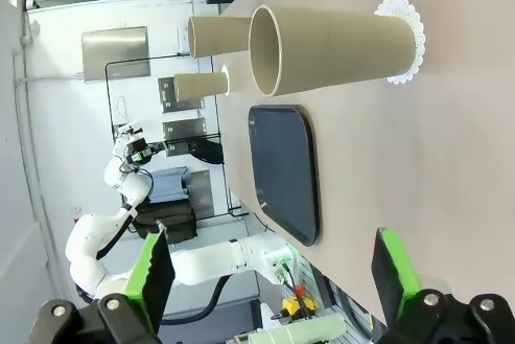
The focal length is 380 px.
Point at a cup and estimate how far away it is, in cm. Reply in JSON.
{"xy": [302, 48], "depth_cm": 31.5}
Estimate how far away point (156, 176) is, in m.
4.274
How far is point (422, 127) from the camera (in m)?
0.379
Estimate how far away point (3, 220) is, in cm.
286.4
